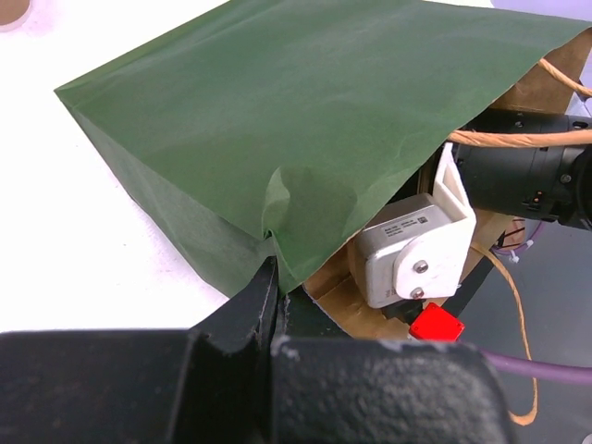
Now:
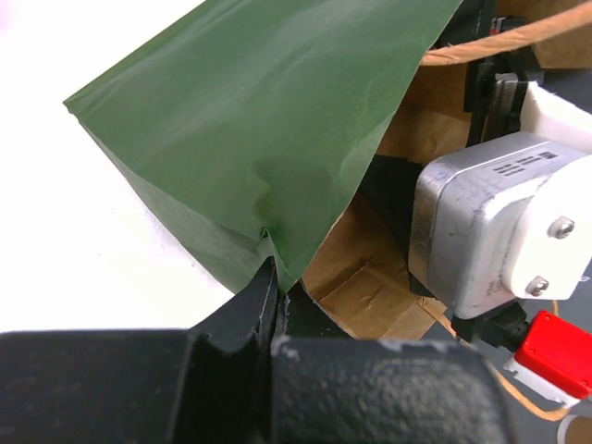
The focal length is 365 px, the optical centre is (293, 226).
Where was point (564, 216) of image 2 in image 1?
moved
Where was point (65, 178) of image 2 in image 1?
[97, 170]
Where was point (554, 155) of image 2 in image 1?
moved
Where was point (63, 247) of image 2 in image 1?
[91, 236]
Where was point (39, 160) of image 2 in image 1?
[73, 152]
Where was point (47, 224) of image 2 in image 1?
[77, 213]
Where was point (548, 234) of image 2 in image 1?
moved
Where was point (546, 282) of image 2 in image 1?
moved
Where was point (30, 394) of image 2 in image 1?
on the gripper
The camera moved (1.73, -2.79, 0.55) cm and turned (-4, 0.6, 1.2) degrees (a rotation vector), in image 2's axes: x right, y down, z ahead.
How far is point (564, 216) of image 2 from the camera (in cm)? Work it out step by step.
Match in image 1: it moved, so can't triangulate
Depth by eye ≈ 8.6 cm
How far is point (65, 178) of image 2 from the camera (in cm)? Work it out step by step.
Match in image 1: (97, 170)
Lens distortion: small
Without the rotation = (97, 170) rotated by (4, -0.6, -1.2) degrees = (88, 147)
Parallax in y = 147 − 178 = -31 px
Pixels from centre = 147 − 226 = -79 px
Depth = (focal length × move down − pixels from centre × move ahead) / parallax = (365 × (-2.79) − (-79) × 0.55) / (-31) = (-1018.35 − (-43.45)) / (-31) = -974.9 / (-31) = 31.4 cm
